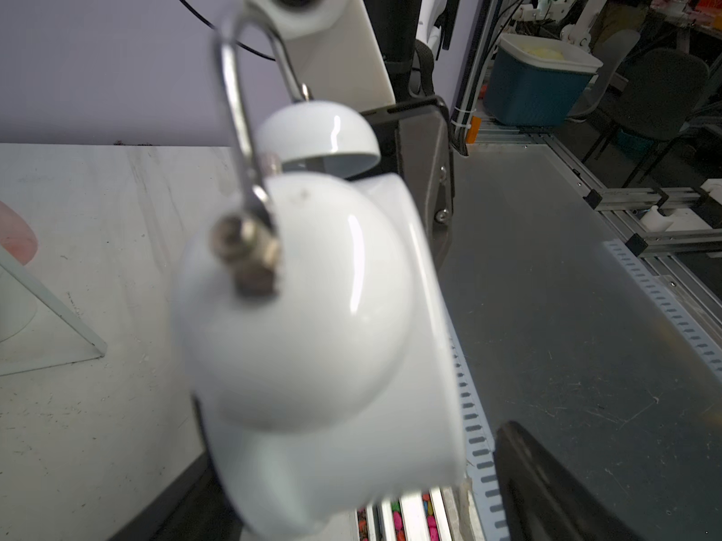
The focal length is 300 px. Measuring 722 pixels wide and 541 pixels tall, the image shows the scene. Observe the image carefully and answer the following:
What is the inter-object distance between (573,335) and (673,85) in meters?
2.329

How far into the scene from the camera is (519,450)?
0.274 feet

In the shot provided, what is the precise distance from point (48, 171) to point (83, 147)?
0.252 feet

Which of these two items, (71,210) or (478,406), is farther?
(71,210)

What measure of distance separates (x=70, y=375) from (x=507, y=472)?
0.428 m

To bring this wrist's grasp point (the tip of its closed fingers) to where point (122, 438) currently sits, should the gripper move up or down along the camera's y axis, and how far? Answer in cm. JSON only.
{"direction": "down", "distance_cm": 10.0}

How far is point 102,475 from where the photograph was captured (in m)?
0.288

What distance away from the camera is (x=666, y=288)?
474 mm

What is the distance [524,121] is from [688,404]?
2.219 feet

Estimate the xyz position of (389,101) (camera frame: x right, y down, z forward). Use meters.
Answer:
(0.014, -0.076, 0.144)

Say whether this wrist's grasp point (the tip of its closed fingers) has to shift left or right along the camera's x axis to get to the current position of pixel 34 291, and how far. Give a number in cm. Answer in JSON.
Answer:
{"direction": "left", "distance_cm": 27.6}

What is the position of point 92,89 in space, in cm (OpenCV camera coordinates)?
(-47.3, -30.2, 56.6)

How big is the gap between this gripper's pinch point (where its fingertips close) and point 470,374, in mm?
304

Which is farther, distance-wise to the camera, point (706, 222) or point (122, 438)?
point (706, 222)

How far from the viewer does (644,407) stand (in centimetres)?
34.9

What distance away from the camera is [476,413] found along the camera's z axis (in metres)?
0.336

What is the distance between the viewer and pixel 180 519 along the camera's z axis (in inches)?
2.44

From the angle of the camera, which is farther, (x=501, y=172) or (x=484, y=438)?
(x=501, y=172)

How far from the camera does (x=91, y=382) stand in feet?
1.103

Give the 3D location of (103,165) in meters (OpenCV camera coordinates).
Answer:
(-0.446, -0.172, 0.558)

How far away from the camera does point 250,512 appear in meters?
0.057

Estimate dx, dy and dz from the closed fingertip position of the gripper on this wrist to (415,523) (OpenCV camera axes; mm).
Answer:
(44, 167, 181)

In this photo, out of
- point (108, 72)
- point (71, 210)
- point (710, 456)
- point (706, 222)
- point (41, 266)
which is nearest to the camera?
point (710, 456)

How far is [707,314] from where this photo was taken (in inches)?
17.49

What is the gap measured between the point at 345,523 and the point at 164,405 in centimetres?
21.0

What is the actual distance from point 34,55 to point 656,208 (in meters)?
1.140

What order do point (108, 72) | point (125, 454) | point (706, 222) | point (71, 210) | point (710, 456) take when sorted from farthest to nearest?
1. point (706, 222)
2. point (108, 72)
3. point (71, 210)
4. point (710, 456)
5. point (125, 454)
